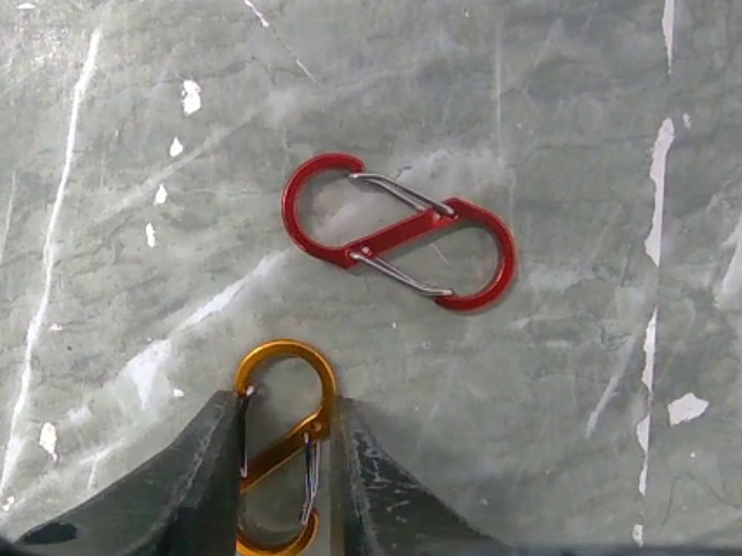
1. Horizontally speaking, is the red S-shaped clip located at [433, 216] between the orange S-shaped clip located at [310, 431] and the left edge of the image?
no
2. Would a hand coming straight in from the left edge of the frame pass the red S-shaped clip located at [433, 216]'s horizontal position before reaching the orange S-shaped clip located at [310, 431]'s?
no
